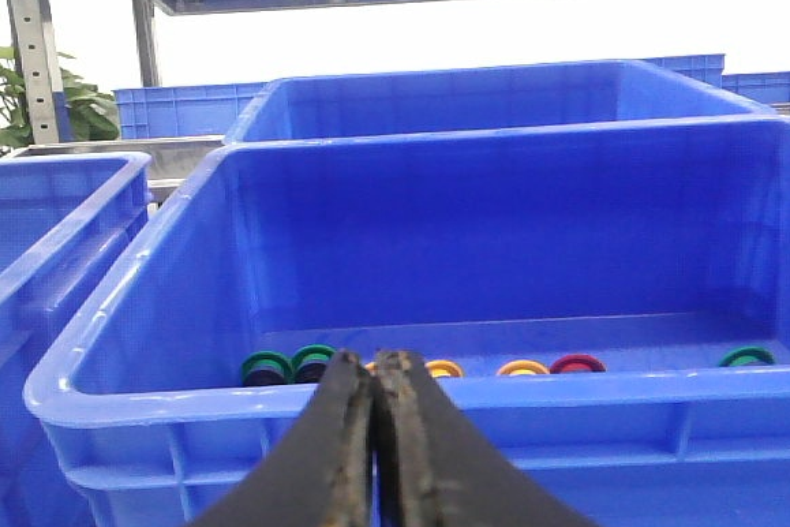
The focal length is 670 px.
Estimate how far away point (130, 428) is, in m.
0.211
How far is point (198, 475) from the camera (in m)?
0.218
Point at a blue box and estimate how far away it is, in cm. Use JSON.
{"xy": [768, 88], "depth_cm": 182.3}
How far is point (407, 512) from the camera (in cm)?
7.3
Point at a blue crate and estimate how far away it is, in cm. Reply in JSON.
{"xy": [620, 90], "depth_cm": 78.2}
